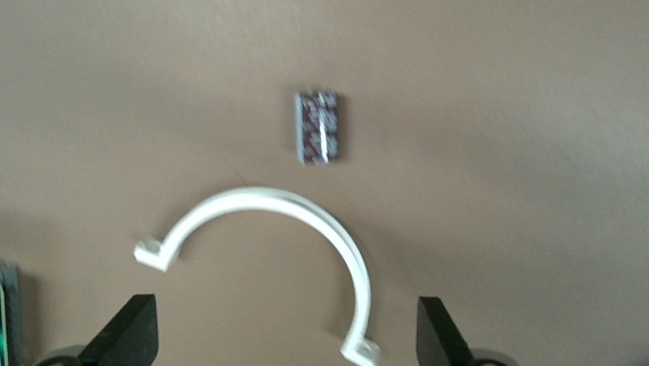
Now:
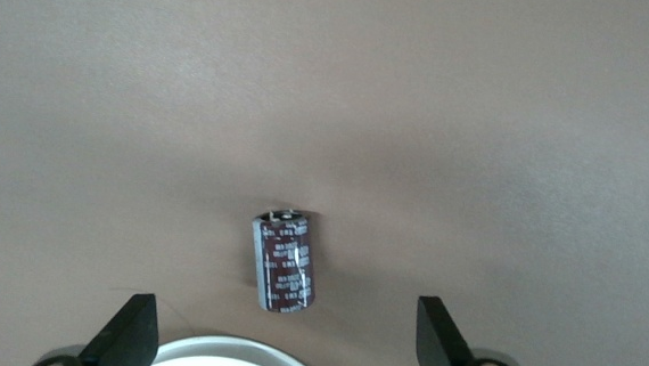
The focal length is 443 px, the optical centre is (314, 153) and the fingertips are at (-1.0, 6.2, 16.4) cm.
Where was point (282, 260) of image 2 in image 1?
[317, 125]
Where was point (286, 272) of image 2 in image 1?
[319, 134]
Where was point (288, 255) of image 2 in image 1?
[322, 122]
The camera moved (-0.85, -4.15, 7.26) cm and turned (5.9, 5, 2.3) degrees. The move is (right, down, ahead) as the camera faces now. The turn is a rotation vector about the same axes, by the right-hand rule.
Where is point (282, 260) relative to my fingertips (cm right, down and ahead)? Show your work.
In image 1: (317, 125)
Lens distortion: small
Corrected for the turn = (317, 125) rotated by (-5.9, -5, -2.3) degrees = (278, 171)
Parallax in y = 171 - 260 = -89 px
Pixels from centre = 171 - 153 = 18 px
Depth = (focal length * move down - pixels from centre * move ahead) / parallax = (443 * (-4.15) - 18 * 7.26) / (-89) = (-1838.45 - 130.68) / (-89) = -1969.13 / (-89) = 22.1 cm
Right of the camera = (x - centre x) * depth / focal length = (282 - 314) * 22.1 / 443 = -1.6 cm
Down from the camera = (y - centre y) * depth / focal length = (260 - 153) * 22.1 / 443 = 5.3 cm
Offset = (right, down, depth) - fingertips = (-1.6, 5.3, 22.1) - (-1.0, 6.2, 16.4) = (-0.6, -0.9, 5.7) cm
Between the fingers? no
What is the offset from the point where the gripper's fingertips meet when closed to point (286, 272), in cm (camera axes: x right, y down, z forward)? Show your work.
In image 1: (319, 134)
Lens distortion: small
Corrected for the turn = (319, 134) rotated by (-5.9, -5, -2.3) degrees = (280, 180)
Parallax in y = 180 - 272 = -92 px
Pixels from centre = 180 - 153 = 27 px
Depth = (focal length * move down - pixels from centre * move ahead) / parallax = (443 * (-4.15) - 27 * 7.26) / (-92) = (-1838.45 - 196.02) / (-92) = -2034.47 / (-92) = 22.1 cm
Right of the camera = (x - centre x) * depth / focal length = (286 - 314) * 22.1 / 443 = -1.4 cm
Down from the camera = (y - centre y) * depth / focal length = (272 - 153) * 22.1 / 443 = 5.9 cm
Offset = (right, down, depth) - fingertips = (-1.4, 5.9, 22.1) - (-1.0, 6.2, 16.4) = (-0.4, -0.3, 5.7) cm
Between the fingers? no
